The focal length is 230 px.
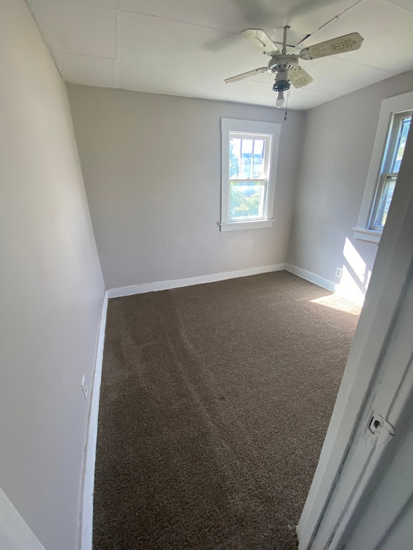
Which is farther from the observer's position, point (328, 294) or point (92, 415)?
point (328, 294)

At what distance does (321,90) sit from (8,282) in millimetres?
3257

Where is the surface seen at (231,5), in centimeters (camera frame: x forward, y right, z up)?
(129, 14, 152)

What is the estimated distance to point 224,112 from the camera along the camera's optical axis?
284 centimetres

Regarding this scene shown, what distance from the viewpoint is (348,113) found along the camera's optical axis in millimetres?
2625

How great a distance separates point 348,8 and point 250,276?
2861 millimetres

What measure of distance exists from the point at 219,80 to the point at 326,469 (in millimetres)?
2910

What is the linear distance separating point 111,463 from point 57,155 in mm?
1965

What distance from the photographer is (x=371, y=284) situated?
0.51m

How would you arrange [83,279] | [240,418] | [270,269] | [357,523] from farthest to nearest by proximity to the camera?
[270,269] → [83,279] → [240,418] → [357,523]

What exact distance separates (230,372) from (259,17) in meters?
2.40

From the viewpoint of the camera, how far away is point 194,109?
2.71 metres

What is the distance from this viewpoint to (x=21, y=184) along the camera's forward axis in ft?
3.07

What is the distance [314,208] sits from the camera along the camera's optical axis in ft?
10.7

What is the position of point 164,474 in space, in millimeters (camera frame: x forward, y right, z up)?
(1206, -222, -1048)

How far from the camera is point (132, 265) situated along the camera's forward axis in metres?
3.03

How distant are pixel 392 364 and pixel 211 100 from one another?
3.22m

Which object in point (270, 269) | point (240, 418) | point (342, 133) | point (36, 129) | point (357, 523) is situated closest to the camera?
point (357, 523)

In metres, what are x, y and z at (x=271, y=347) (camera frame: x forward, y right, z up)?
(2.12, 0.60, -0.67)

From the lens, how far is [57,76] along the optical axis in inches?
76.0

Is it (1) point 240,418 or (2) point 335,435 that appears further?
(1) point 240,418

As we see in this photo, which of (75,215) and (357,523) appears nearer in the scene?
(357,523)

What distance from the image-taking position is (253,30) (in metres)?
1.25
